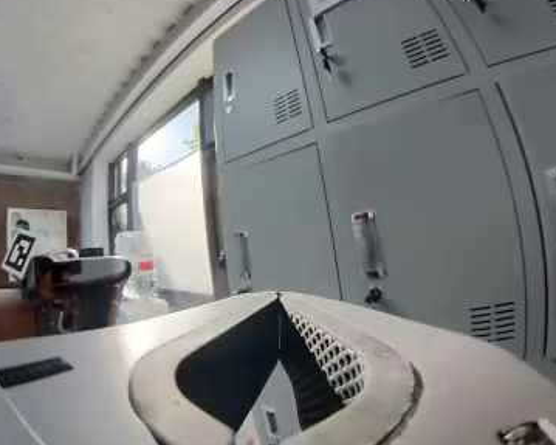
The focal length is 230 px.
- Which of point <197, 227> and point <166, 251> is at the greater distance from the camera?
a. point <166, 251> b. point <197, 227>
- a
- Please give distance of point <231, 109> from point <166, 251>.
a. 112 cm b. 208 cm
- b
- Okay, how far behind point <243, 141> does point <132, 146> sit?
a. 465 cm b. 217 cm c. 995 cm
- b
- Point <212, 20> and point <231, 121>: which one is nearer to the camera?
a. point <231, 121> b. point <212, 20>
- a
